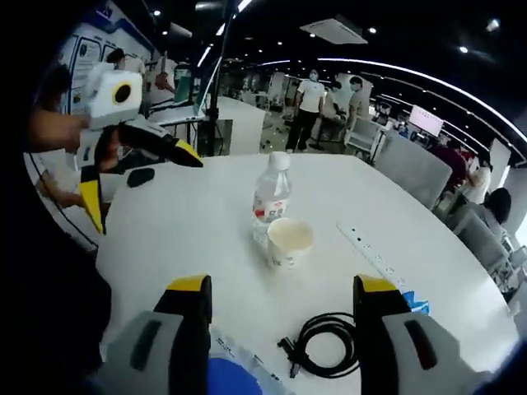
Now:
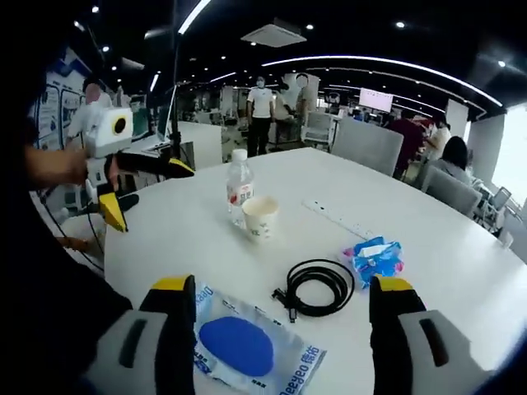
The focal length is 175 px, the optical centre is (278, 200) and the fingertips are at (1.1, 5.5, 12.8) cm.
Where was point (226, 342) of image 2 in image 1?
[214, 386]
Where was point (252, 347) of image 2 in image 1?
out of view
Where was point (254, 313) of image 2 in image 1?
[251, 361]
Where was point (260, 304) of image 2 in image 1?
[261, 352]
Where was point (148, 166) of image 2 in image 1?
[152, 146]
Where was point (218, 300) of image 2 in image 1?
[213, 338]
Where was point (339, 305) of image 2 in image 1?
[348, 369]
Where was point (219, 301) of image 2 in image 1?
[214, 339]
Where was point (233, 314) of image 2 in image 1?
[228, 357]
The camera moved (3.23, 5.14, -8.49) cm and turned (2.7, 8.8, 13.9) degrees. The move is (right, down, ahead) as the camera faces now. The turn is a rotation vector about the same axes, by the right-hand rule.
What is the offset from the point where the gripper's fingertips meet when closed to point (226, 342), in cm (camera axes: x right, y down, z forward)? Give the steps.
Match in image 1: (214, 386)
Lens distortion: too large to triangulate
Depth by eye ≈ 17.5 cm
Right of the camera ≈ -7.4 cm
Down from the camera ≈ 19.8 cm
Offset = (right, down, depth) − fingertips = (-7.4, 19.8, 17.5) − (1.1, 5.5, 12.8) = (-8.5, 14.3, 4.7) cm
Between the fingers? no
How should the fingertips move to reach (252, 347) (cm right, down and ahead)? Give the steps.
Match in image 1: out of view, so can't triangulate
Depth by eye ≈ 17.5 cm
Right of the camera ≈ -3.7 cm
Down from the camera ≈ 20.3 cm
Offset = (right, down, depth) − fingertips = (-3.7, 20.3, 17.5) − (1.1, 5.5, 12.8) = (-4.8, 14.8, 4.7) cm
Between the fingers? no
